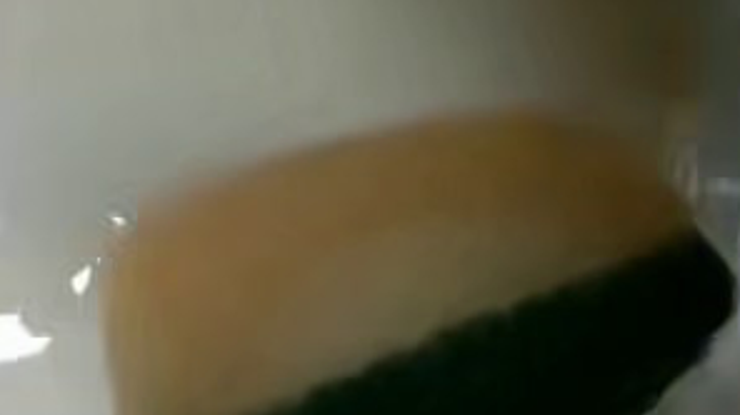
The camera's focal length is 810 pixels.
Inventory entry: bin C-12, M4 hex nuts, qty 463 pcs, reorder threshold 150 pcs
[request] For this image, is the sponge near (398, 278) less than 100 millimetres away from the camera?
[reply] Yes.
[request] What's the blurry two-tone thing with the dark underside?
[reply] It looks like a sponge with a dark green scouring side.
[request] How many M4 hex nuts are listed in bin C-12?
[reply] The entry lists 463 pcs.
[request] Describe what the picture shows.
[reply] An out-of-focus close-up shows a rounded tan block with a dark green layer along its lower side, in front of a greyish-white background with a few bright glints on the left.
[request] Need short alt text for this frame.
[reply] Blurry close-up of a tan and dark green sponge-like block against a pale grey surface.
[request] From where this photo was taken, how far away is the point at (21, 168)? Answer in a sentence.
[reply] The distance between the lens and the point at (21, 168) is 77 millimetres.
